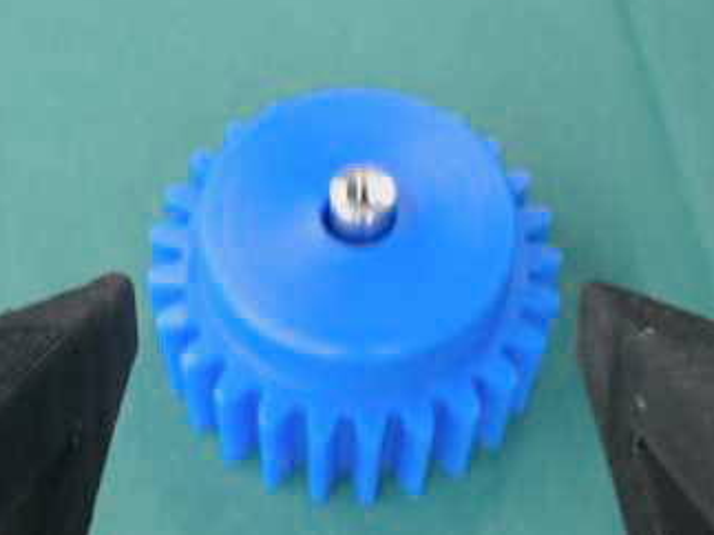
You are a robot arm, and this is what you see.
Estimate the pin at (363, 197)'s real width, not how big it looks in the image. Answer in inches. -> ~0.5 in
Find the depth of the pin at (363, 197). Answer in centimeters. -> ~25.8 cm
